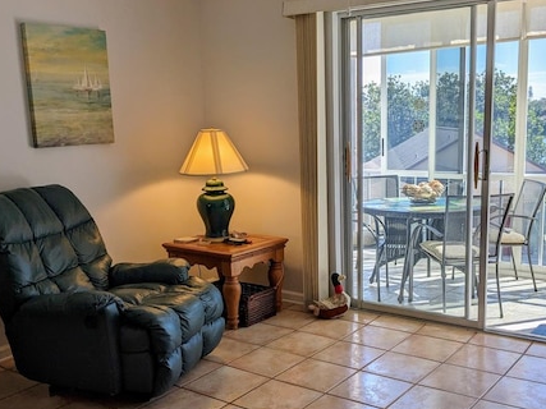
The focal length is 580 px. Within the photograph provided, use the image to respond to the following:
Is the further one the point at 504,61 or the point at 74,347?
the point at 504,61

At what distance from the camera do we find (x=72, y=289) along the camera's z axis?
3266mm

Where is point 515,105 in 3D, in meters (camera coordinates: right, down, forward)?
(2.11, -0.86, 4.90)

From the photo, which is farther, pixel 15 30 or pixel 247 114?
pixel 247 114

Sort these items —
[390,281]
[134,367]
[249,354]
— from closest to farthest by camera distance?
1. [134,367]
2. [249,354]
3. [390,281]

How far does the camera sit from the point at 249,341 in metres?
3.73

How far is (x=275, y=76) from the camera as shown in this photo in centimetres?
428

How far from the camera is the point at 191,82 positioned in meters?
4.62

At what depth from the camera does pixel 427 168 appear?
387 cm

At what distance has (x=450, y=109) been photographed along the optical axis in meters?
3.70

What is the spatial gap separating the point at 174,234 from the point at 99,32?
160cm

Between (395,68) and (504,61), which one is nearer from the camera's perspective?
(395,68)

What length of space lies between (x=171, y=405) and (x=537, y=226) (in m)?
3.60

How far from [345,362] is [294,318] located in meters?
0.84

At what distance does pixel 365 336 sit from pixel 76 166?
2.20 metres

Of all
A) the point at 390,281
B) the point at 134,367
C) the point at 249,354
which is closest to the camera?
the point at 134,367

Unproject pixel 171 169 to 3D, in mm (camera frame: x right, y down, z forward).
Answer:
(-778, -273, 4562)

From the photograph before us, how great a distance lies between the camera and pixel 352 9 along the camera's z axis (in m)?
3.89

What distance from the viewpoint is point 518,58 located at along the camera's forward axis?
15.9 feet

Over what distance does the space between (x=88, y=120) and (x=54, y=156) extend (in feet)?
1.09

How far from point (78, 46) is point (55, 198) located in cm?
105

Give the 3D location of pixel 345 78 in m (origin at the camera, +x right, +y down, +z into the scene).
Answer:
(0.52, -0.90, 4.12)

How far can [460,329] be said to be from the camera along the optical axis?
3785 millimetres
